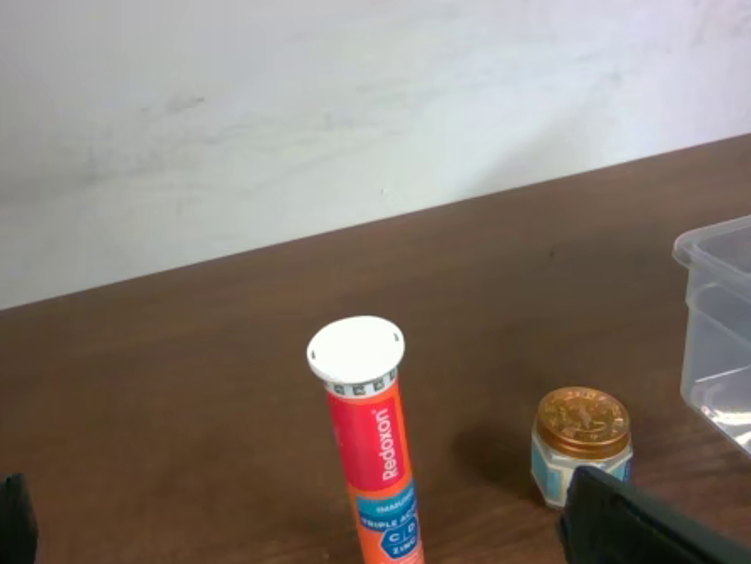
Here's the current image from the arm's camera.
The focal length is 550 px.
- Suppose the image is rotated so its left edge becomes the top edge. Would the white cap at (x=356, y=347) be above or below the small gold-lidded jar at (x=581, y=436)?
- Above.
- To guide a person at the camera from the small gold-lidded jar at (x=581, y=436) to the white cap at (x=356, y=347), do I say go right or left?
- Left.
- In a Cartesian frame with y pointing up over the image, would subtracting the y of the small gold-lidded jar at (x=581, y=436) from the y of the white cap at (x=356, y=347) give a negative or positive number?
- Positive.
